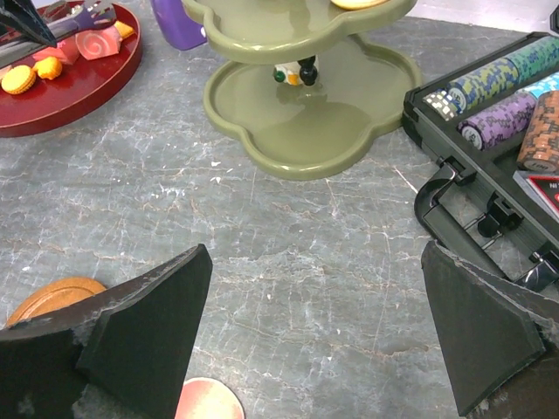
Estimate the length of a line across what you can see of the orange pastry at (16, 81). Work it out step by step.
Physical span ≈ 4.8 cm
Opposite edges: (6, 92), (30, 68)
Span in pixels = √((30 - 6)² + (92 - 68)²) = 34 px
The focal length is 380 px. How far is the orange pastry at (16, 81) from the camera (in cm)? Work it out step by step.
Depth = focal length × physical span / span in pixels = 380 × 4.8 / 34 = 53.6 cm
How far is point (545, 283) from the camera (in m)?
0.301
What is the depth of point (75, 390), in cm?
6.8
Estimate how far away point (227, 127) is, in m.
0.462
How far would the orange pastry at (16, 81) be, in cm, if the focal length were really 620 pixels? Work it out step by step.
Depth = focal length × physical span / span in pixels = 620 × 4.8 / 34 = 87.5 cm
